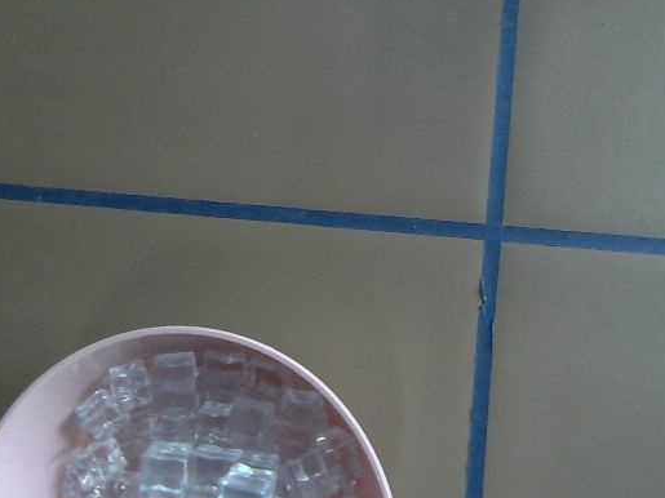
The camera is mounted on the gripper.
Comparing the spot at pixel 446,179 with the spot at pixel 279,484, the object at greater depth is the spot at pixel 446,179.
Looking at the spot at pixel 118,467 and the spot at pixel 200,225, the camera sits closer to the spot at pixel 118,467.
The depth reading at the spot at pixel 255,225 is 37.8 centimeters.
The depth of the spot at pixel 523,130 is 36.1 centimeters.
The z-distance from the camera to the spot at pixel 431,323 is 36.2 centimeters.
